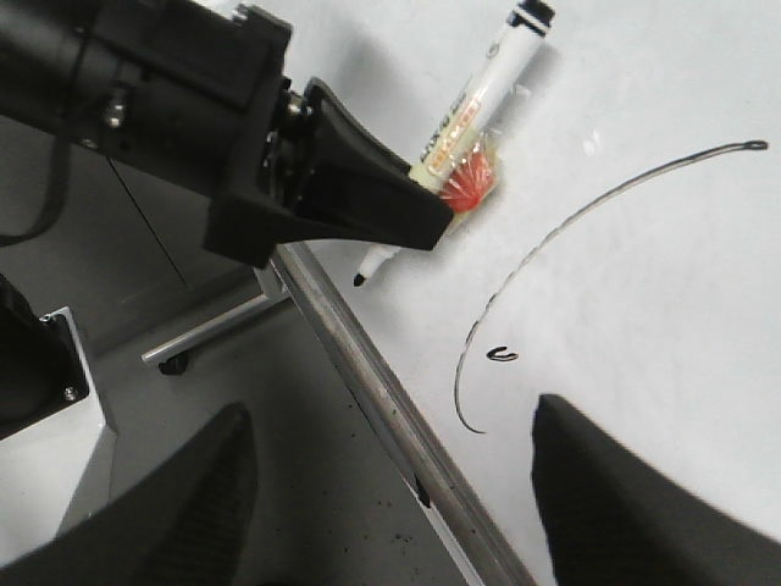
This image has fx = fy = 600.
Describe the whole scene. A black robot gripper reaches over a white surface with a metal edge, where a white marker and a red item in clear wrapping lie. A long curved dark line and a small hook-shaped mark are drawn on the surface. Below the edge is a grey floor, and dark blurry gripper fingers show at the bottom of the view.
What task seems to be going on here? A robot gripper seems to be picking up or handling a marker on a white surface.
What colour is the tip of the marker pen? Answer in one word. Black
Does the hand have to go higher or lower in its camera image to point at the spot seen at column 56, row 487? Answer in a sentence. In the gripper's camera frame, the direction toward the spot seen at column 56, row 487 is down.
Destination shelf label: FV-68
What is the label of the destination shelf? FV-68
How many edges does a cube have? 12 edges
